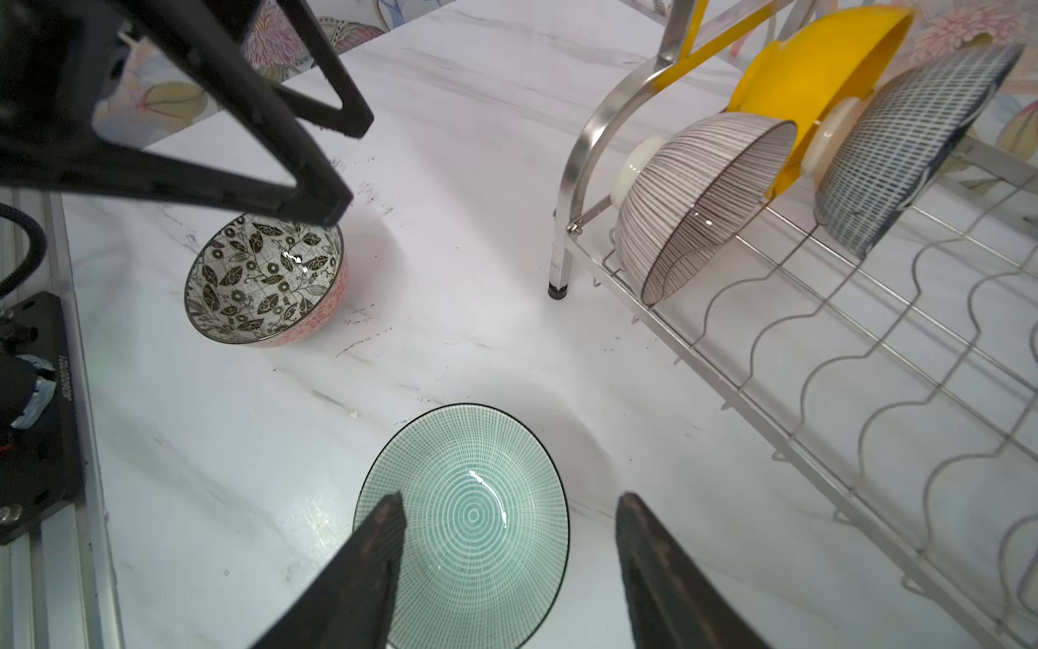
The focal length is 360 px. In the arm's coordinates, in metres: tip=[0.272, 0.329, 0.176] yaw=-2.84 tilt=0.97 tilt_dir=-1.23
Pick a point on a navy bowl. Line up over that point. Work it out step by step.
Navy bowl: pixel (909, 146)
Spot straight below the gripper: (516, 517)
Error right in the image ≈ 0.208 m
Error up in the image ≈ 0.154 m
Image right, in the arm's axes = (cos(yaw), sin(yaw)) = (cos(-2.84), sin(-2.84)) = (-0.955, -0.297)
Image up, in the arm's axes = (-sin(yaw), cos(yaw)) = (0.297, -0.955)
Move = error right * image right + error up * image up = 0.208 * (-0.955, -0.297) + 0.154 * (0.297, -0.955) = (-0.153, -0.209) m
Target = tip + move = (0.272, 0.329) + (-0.153, -0.209) = (0.119, 0.120) m
Length of the move = sqrt((-0.153)^2 + (-0.209)^2) = 0.259 m
Lined up before the move (within 0.02 m)? 0.259 >= 0.02, so no
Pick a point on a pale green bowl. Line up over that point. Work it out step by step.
Pale green bowl: pixel (466, 522)
Spot straight below the gripper: (516, 517)
Error right in the image ≈ -0.032 m
Error up in the image ≈ -0.003 m
Image right, in the arm's axes = (cos(yaw), sin(yaw)) = (cos(-2.84), sin(-2.84)) = (-0.955, -0.297)
Image up, in the arm's axes = (-sin(yaw), cos(yaw)) = (0.297, -0.955)
Move = error right * image right + error up * image up = -0.032 * (-0.955, -0.297) + (-0.003) * (0.297, -0.955) = (0.030, 0.012) m
Target = tip + move = (0.272, 0.329) + (0.030, 0.012) = (0.302, 0.341) m
Length of the move = sqrt(0.030^2 + 0.012^2) = 0.032 m
Lined up before the move (within 0.02 m)? 0.032 >= 0.02, so no
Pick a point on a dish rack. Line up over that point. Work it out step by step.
Dish rack: pixel (589, 146)
Spot straight below the gripper: (516, 517)
Error right in the image ≈ 0.046 m
Error up in the image ≈ 0.163 m
Image right, in the arm's axes = (cos(yaw), sin(yaw)) = (cos(-2.84), sin(-2.84)) = (-0.955, -0.297)
Image up, in the arm's axes = (-sin(yaw), cos(yaw)) = (0.297, -0.955)
Move = error right * image right + error up * image up = 0.046 * (-0.955, -0.297) + 0.163 * (0.297, -0.955) = (0.004, -0.169) m
Target = tip + move = (0.272, 0.329) + (0.004, -0.169) = (0.276, 0.160) m
Length of the move = sqrt(0.004^2 + (-0.169)^2) = 0.169 m
Lined up before the move (within 0.02 m)? 0.169 >= 0.02, so no
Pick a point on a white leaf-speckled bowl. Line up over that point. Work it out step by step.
White leaf-speckled bowl: pixel (264, 282)
Spot straight below the gripper: (516, 517)
Error right in the image ≈ -0.213 m
Error up in the image ≈ 0.169 m
Image right, in the arm's axes = (cos(yaw), sin(yaw)) = (cos(-2.84), sin(-2.84)) = (-0.955, -0.297)
Image up, in the arm's axes = (-sin(yaw), cos(yaw)) = (0.297, -0.955)
Move = error right * image right + error up * image up = -0.213 * (-0.955, -0.297) + 0.169 * (0.297, -0.955) = (0.254, -0.098) m
Target = tip + move = (0.272, 0.329) + (0.254, -0.098) = (0.526, 0.231) m
Length of the move = sqrt(0.254^2 + (-0.098)^2) = 0.272 m
Lined up before the move (within 0.02 m)? 0.272 >= 0.02, so no
